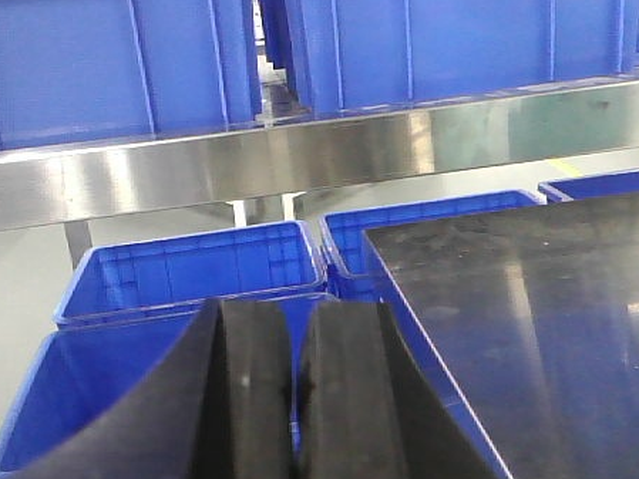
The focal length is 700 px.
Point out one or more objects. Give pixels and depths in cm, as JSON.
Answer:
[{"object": "shelf", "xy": [262, 167], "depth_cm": 59.1}]

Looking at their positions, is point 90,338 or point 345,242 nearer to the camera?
point 90,338

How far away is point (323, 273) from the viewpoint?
1208mm

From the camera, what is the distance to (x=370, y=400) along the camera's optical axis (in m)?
0.09

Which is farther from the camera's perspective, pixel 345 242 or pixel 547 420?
pixel 345 242

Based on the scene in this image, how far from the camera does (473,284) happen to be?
20.12 inches

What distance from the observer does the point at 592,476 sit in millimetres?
327

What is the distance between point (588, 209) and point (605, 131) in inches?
2.70

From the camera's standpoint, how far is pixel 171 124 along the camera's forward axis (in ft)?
2.00

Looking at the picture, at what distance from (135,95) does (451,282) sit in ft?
1.01

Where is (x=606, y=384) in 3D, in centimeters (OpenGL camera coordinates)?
(15.2, -7.6, -39.2)

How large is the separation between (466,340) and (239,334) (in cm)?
35.1

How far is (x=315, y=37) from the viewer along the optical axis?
2.028ft

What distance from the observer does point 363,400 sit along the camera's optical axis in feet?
0.31

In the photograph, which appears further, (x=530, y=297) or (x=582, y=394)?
(x=530, y=297)

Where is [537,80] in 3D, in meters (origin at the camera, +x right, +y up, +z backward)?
(0.204, 0.150, -0.668)

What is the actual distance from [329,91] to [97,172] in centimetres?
22.0

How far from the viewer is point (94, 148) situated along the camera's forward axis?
1.859 feet
